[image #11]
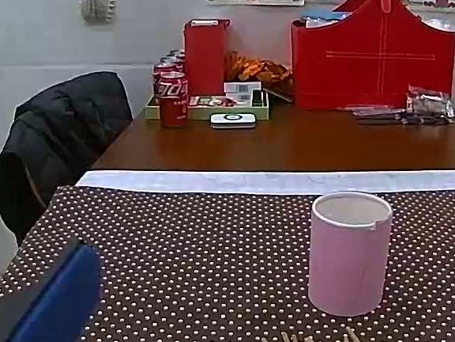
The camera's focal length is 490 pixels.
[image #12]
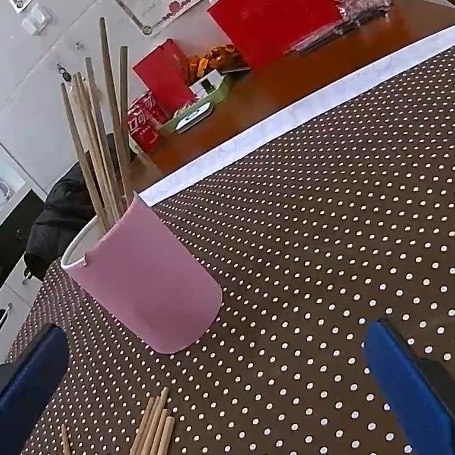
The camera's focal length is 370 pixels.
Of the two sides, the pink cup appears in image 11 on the right.
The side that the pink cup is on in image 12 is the left.
